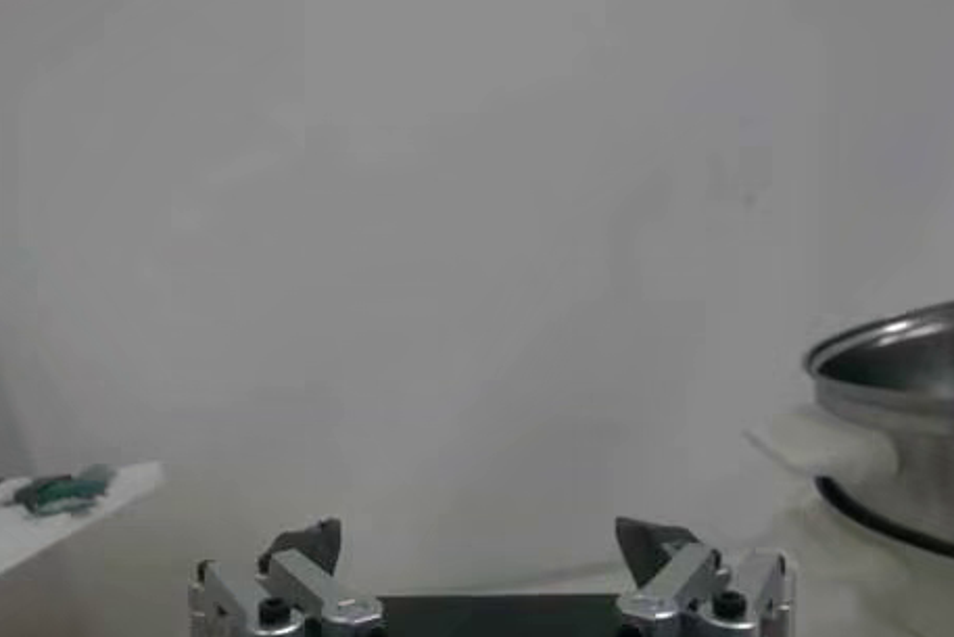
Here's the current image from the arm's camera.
Prompt: Guess the length of the whitish handle. (in centimetres) No need to be exact.
Response: Roughly 7 centimeters at its longest.

Prompt: Quick one: depth of the whitish handle (centimetres)? No need to be exact.
Response: About 34 centimeters from the camera.

